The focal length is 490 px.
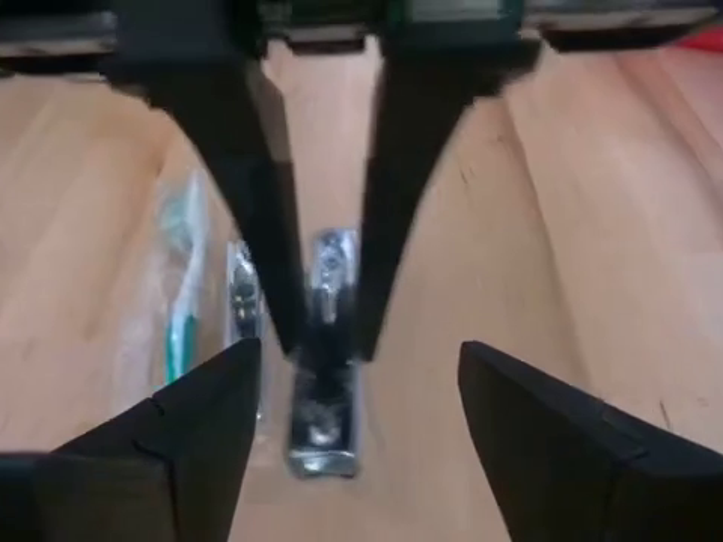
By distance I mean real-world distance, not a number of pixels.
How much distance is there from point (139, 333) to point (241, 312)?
0.042 meters

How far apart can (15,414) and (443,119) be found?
17.7 cm

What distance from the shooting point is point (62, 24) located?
0.325 ft

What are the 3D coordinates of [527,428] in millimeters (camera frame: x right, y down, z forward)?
(26, 25, 79)

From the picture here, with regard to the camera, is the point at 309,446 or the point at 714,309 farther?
the point at 714,309

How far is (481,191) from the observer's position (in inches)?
9.08

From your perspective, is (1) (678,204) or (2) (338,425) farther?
(1) (678,204)

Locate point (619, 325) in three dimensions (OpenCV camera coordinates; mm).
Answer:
(95, 20, 186)

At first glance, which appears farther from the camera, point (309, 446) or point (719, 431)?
point (719, 431)

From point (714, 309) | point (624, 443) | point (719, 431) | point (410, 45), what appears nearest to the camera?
point (624, 443)

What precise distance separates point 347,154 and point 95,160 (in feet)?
0.447

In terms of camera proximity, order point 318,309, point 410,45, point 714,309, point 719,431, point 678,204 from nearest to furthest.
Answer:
point 410,45 < point 318,309 < point 719,431 < point 714,309 < point 678,204

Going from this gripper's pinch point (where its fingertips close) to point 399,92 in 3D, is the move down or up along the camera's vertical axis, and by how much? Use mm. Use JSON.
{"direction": "up", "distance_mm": 53}

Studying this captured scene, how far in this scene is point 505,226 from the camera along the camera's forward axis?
217mm

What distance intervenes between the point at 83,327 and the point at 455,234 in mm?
160

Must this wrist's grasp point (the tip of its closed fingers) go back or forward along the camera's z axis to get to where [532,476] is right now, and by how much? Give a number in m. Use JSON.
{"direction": "back", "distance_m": 0.032}

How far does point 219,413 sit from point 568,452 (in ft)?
0.167

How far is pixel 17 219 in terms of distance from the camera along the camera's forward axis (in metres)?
0.227

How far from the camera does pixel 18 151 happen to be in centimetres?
25.9

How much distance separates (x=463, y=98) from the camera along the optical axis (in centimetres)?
9.4

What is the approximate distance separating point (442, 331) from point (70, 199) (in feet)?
0.632

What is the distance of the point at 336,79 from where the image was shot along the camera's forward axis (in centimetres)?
29.3

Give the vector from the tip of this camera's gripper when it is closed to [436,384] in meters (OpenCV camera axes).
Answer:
(0.024, 0.021, 0.063)

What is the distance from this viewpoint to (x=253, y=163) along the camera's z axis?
0.103 meters

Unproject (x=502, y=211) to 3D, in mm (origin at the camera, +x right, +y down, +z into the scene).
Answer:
(62, -27, 223)

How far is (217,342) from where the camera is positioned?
183 millimetres

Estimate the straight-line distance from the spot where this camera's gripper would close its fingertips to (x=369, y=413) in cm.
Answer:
6.4
